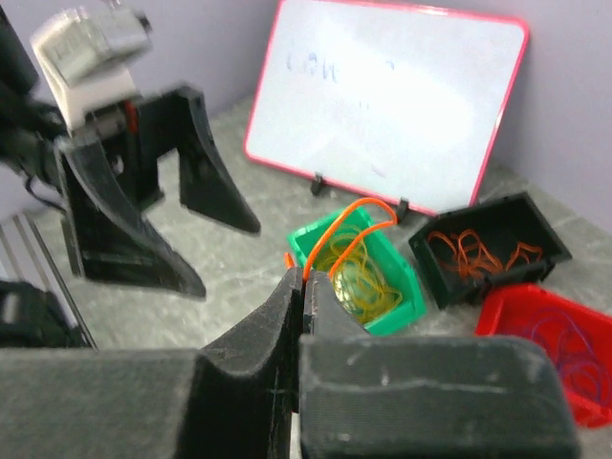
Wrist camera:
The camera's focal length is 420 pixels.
Depth reading at pixel (227, 312)?
(a) 339 millimeters
(b) 622 millimeters
(c) 185 millimeters
b
Please tell me the depth of pixel (183, 196) as seen from the camera.
(a) 1652 millimeters
(b) 355 millimeters
(c) 164 millimeters
(d) 766 millimeters
b
Who's farther from the camera here, pixel (573, 309) or pixel (112, 42)?
(a) pixel (112, 42)
(b) pixel (573, 309)
b
How far into the scene is pixel (334, 306), counting from the camera?
(a) 69 millimeters
(b) 103 millimeters
(c) 31 millimeters
(d) 46 millimeters
b
What's the camera's distance to pixel (473, 155)?
(a) 602 millimeters
(b) 278 millimeters
a
Distance, pixel (112, 42) to pixel (227, 312)?
(a) 453 millimeters
(b) 235 millimeters
a
